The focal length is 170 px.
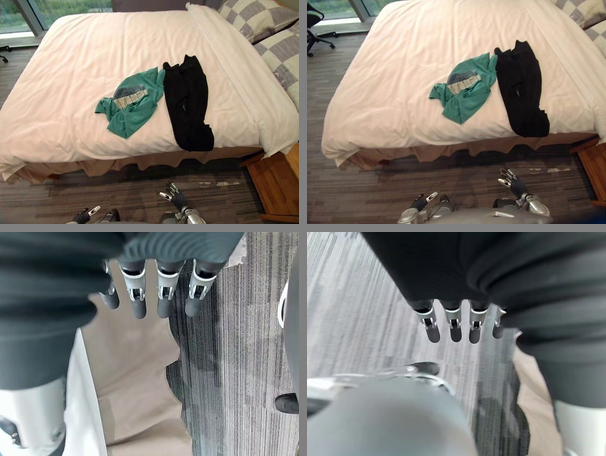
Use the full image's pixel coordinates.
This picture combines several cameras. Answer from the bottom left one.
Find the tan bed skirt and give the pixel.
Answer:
(141, 401)

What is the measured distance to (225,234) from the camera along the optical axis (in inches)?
2.79

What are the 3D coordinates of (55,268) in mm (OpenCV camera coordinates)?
(-26, -21, 50)

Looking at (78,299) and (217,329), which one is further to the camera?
(217,329)

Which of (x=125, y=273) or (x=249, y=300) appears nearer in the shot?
(x=125, y=273)

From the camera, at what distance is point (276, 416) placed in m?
0.697

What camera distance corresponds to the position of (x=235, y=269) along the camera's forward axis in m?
0.670

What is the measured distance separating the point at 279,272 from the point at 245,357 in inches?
13.09

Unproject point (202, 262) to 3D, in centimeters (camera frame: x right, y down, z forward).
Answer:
(2.9, -4.5, 10.0)

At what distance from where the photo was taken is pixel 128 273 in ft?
0.402

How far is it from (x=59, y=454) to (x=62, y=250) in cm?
7.9

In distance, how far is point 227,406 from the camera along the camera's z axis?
83.9 centimetres

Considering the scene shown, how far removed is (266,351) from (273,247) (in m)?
0.359

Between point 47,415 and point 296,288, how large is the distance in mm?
175

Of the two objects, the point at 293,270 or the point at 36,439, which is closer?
the point at 36,439

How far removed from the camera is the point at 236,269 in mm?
667

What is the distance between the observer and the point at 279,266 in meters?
0.575

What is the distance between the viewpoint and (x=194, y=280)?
127 mm
